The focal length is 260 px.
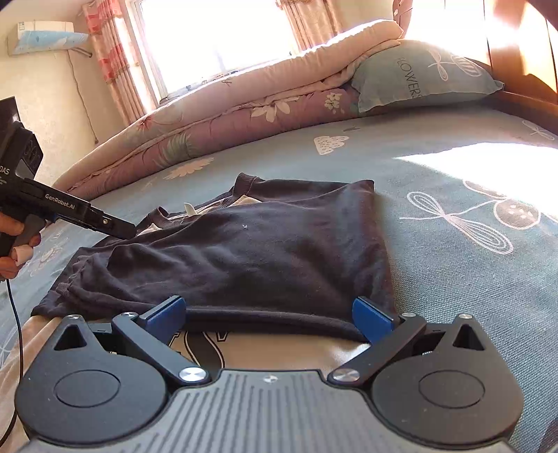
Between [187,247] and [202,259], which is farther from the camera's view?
[187,247]

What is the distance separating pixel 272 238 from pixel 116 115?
288.2 centimetres

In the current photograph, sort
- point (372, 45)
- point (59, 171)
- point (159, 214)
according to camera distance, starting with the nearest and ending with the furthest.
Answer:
point (159, 214) → point (372, 45) → point (59, 171)

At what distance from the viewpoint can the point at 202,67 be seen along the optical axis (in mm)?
2044

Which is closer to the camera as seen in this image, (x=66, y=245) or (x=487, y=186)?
(x=487, y=186)

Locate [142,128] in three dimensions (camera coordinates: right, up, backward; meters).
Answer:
(-0.452, 0.393, -0.778)

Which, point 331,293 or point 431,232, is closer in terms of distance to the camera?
point 331,293

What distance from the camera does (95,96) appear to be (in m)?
1.937

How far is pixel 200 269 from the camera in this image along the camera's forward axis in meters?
0.220

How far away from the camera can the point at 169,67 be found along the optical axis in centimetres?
205.5

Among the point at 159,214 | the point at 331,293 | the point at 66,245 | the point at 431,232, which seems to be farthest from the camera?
the point at 66,245

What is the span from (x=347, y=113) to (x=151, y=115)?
0.649 meters

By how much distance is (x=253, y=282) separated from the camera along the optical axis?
0.586 feet

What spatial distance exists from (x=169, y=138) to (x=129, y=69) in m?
1.887

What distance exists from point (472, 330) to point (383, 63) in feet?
2.241

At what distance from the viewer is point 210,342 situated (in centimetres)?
15.6

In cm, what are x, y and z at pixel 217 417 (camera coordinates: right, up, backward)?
(-1.1, -3.5, -4.2)

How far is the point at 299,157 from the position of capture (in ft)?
1.435

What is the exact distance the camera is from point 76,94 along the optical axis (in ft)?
5.708

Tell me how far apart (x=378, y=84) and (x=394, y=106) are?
0.215 ft

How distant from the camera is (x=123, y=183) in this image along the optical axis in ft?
2.867

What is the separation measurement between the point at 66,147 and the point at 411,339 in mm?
2617

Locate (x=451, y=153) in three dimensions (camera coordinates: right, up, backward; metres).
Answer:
(0.259, 0.124, -0.291)
